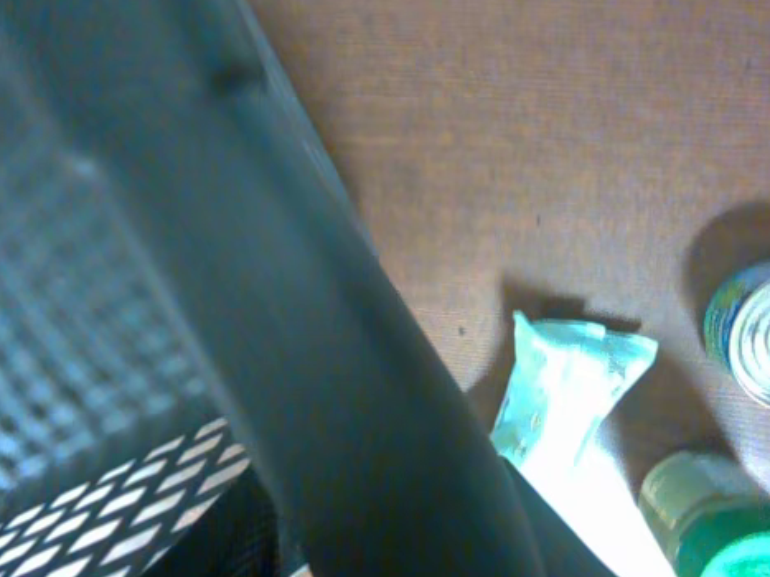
To line up with the container @ (731, 538), the gripper must shift right.
Only counting the approach direction, the container @ (731, 538) is forward of the fingertip plane by 10.5 cm.
In the gripper's frame, the container @ (731, 538) sits relative to its pointing line, up or down, at 13.7 cm down.
